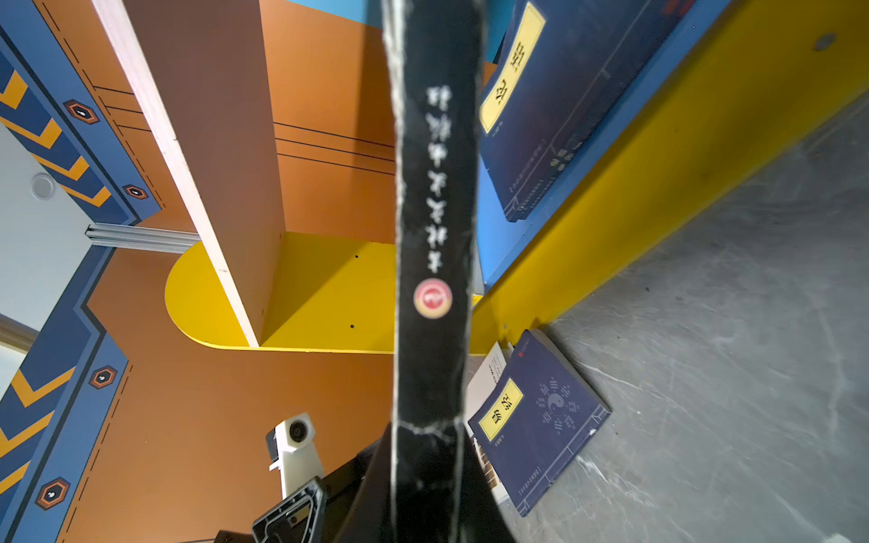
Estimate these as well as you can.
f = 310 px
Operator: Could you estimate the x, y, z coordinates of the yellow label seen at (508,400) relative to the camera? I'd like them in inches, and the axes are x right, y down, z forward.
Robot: (4.8, 7.4, 17.4)
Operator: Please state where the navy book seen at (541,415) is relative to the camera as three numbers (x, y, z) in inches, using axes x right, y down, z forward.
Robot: (6.0, 7.2, 15.5)
